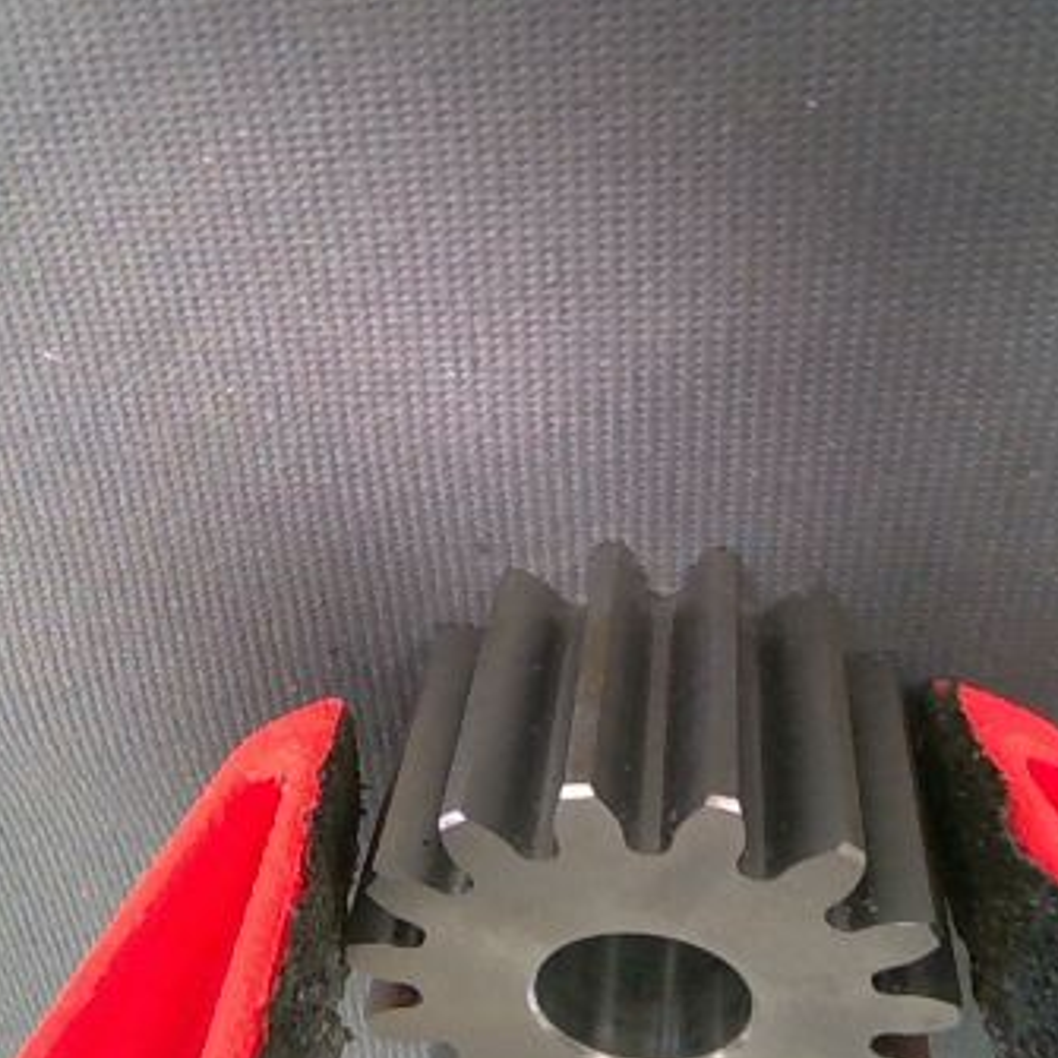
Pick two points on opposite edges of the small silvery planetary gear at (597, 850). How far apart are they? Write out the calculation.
Physical size ≈ 3.6 cm
Edge pixels: (377, 838), (929, 870)
Size in pixels = √((929 - 377)² + (870 - 838)²) = 553 px
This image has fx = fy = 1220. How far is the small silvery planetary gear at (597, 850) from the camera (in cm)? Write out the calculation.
Depth = focal length · physical size / size in pixels = 1220 · 3.6 / 553 = 7.9 cm
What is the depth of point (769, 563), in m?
0.092
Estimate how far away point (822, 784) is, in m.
0.077
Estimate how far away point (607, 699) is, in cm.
8.0
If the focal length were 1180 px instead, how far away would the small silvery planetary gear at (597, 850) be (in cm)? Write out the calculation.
Depth = focal length · physical size / size in pixels = 1180 · 3.6 / 553 = 7.7 cm
